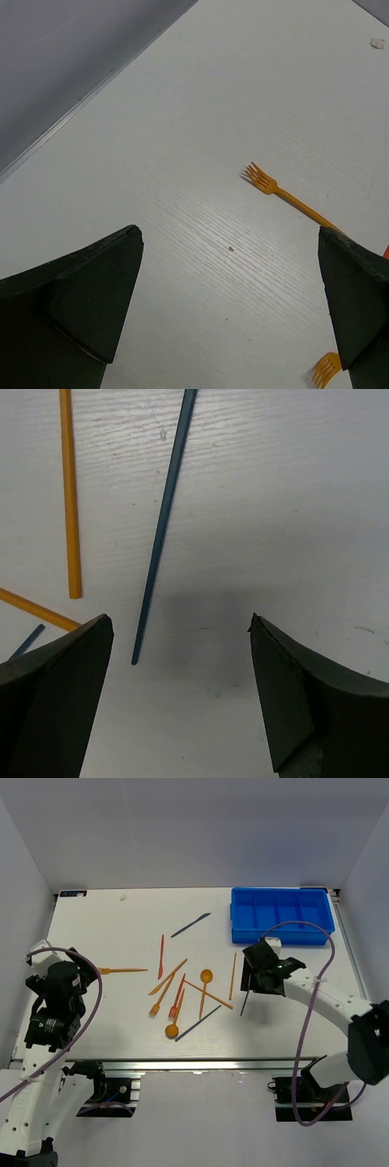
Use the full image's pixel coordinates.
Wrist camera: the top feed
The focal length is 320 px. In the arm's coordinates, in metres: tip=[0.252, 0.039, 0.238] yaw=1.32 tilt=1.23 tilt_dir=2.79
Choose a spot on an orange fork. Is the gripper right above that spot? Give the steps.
Orange fork: at (287, 197)
Spot straight below the gripper: (183, 276)
Error right in the picture ≈ 0.127 m
Error up in the picture ≈ 0.103 m
Picture right, in the arm's axes = (cos(yaw), sin(yaw)) = (cos(1.32), sin(1.32)) = (0.248, 0.969)
Picture up, in the arm's axes = (-sin(yaw), cos(yaw)) = (-0.969, 0.248)
Move = error right * picture right + error up * picture up = 0.127 * (0.248, 0.969) + 0.103 * (-0.969, 0.248) = (-0.068, 0.149) m
Target = tip + move = (0.252, 0.039) + (-0.068, 0.149) = (0.184, 0.188) m
Distance to move = sqrt((-0.068)^2 + 0.149^2) = 0.164 m
Lined up (within 0.02 m)? 0.164 >= 0.02, so no
